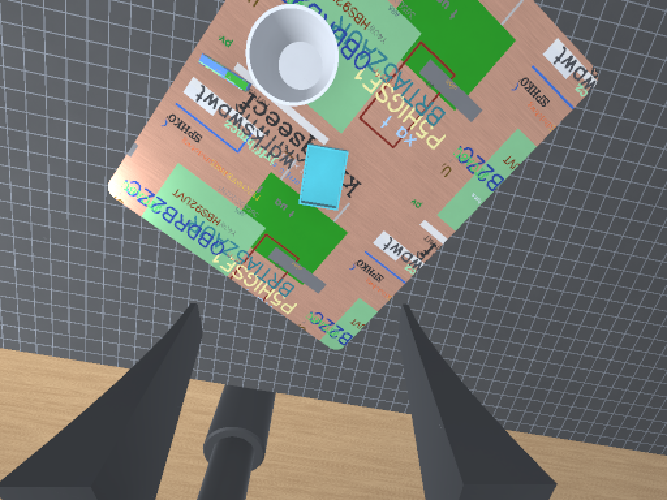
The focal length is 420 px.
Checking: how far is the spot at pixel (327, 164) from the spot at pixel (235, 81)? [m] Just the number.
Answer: 0.130
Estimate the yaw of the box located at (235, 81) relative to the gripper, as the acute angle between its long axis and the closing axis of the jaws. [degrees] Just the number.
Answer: 31
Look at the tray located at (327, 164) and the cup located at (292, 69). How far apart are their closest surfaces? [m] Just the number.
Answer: 0.052
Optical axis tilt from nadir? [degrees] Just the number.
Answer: 20
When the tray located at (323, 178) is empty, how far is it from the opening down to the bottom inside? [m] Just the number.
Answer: 0.012
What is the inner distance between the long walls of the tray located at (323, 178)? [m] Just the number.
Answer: 0.042
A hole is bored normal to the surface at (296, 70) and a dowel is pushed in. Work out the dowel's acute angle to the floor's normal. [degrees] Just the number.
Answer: 0
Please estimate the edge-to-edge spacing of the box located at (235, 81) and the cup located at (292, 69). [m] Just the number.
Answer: 0.027
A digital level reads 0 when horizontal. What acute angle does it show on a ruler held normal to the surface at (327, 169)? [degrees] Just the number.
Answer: 90
